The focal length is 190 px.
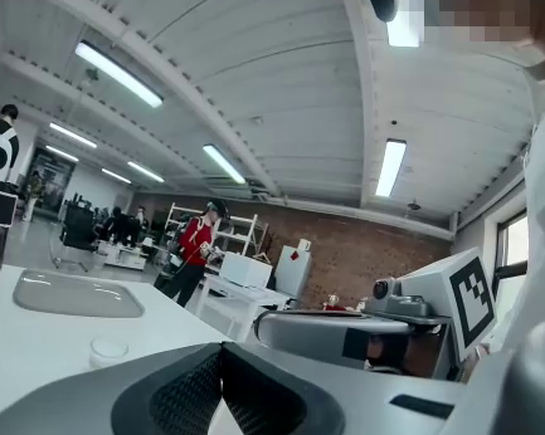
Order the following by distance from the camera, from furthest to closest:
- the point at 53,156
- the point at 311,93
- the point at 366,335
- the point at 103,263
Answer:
the point at 53,156
the point at 103,263
the point at 311,93
the point at 366,335

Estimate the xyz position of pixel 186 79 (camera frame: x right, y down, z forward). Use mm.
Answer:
(-973, -1814, 2043)

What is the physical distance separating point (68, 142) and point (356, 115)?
699.8cm

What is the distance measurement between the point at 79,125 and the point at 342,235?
6833mm

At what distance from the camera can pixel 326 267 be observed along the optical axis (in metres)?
3.94

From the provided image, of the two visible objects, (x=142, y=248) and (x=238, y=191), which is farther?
(x=238, y=191)

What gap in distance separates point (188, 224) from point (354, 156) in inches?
102.86

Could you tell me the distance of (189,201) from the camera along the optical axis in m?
4.98

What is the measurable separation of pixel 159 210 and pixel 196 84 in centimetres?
395.5

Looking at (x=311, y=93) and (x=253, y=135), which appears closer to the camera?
(x=311, y=93)

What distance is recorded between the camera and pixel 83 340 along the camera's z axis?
0.20 m

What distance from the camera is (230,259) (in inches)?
67.93

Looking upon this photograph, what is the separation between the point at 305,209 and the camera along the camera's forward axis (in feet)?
14.27

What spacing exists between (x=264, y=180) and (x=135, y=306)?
152.92 inches

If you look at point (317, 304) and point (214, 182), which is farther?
point (214, 182)

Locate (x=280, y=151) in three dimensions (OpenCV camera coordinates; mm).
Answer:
(154, -1153, 3358)

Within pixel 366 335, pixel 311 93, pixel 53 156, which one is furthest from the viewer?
pixel 53 156

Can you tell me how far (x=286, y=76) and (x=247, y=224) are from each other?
10.637 ft

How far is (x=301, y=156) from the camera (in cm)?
334.9

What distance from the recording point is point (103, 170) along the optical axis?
431.9 cm

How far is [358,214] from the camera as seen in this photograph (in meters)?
3.85

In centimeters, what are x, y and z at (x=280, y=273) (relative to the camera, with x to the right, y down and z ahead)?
(16.9, 107.0, 360.4)

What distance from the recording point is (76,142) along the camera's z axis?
11.546 ft
